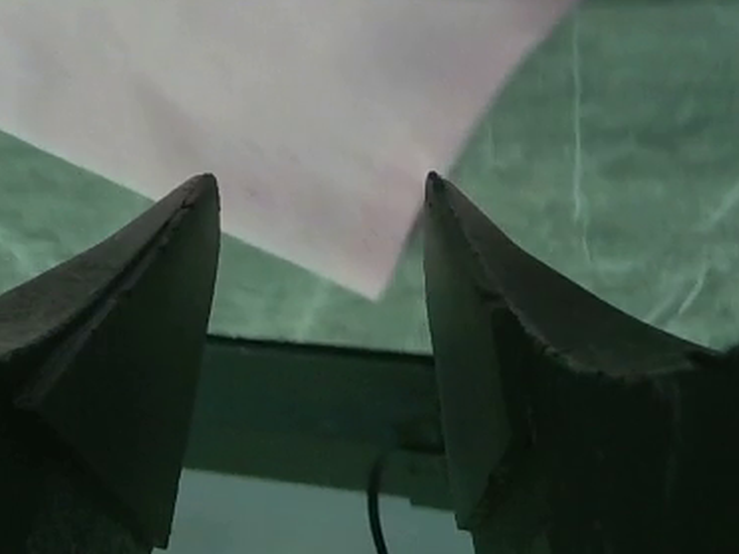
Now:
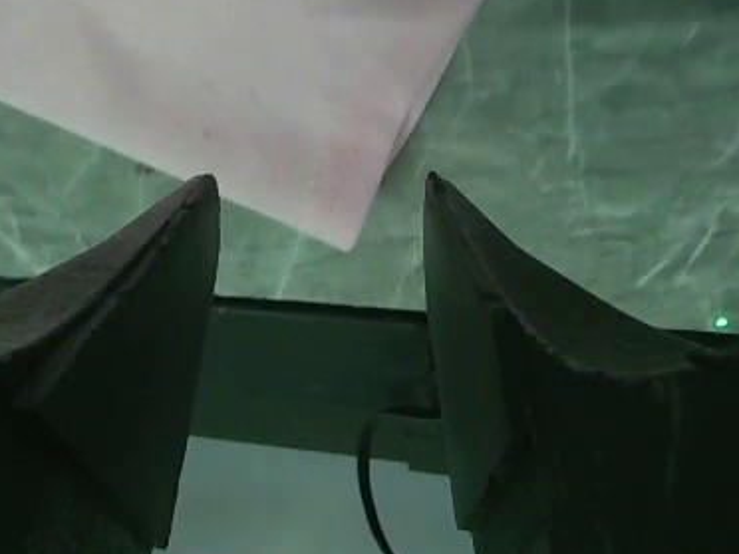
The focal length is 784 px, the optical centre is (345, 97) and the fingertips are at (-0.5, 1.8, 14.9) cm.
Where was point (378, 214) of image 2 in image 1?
[401, 266]
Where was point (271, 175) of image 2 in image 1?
[306, 230]
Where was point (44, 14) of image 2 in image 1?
[110, 83]
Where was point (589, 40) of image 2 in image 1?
[595, 121]
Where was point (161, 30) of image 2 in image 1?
[216, 100]
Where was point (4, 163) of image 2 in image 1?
[52, 212]
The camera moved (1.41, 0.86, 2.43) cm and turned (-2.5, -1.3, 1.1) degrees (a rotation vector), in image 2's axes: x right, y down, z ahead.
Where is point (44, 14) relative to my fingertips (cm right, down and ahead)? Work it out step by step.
Same point in image 1: (110, 83)
Lens distortion: small
Without the rotation = (110, 83) rotated by (2.5, 1.3, -1.1) degrees = (128, 53)
Shift in x = 128 − 44 = 84 px
Pixels from centre = 128 − 345 = -217 px
Depth = (focal length × move right − pixels from centre × move ahead) / shift = (784 × 1.41 − (-217) × 2.43) / 84 = (1105.44 − (-527.31)) / 84 = 1632.75 / 84 = 19.4 cm
Right of the camera = (x − centre x) × depth / focal length = (44 − 345) × 19.4 / 784 = -7.4 cm
Down from the camera = (y − centre y) × depth / focal length = (14 − 97) × 19.4 / 784 = -2.1 cm
From the fingertips = (right, down, depth) − fingertips = (-7.4, -2.1, 19.4) − (-0.5, 1.8, 14.9) = (-6.9, -3.9, 4.5) cm
Between the fingers? no
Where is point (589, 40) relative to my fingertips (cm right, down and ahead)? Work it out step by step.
Same point in image 1: (595, 121)
Lens distortion: small
Without the rotation = (595, 121) rotated by (2.5, 1.3, -1.1) degrees = (615, 82)
Shift in y = 82 − 40 = 42 px
Pixels from centre = 82 − 97 = -15 px
Depth = (focal length × move down − pixels from centre × move ahead) / shift = (784 × 0.86 − (-15) × 2.43) / 42 = (674.24 − (-36.45)) / 42 = 710.69 / 42 = 16.9 cm
Right of the camera = (x − centre x) × depth / focal length = (589 − 345) × 16.9 / 784 = 5.3 cm
Down from the camera = (y − centre y) × depth / focal length = (40 − 97) × 16.9 / 784 = -1.2 cm
From the fingertips = (right, down, depth) − fingertips = (5.3, -1.2, 16.9) − (-0.5, 1.8, 14.9) = (5.8, -3.0, 2.0) cm
Between the fingers? no
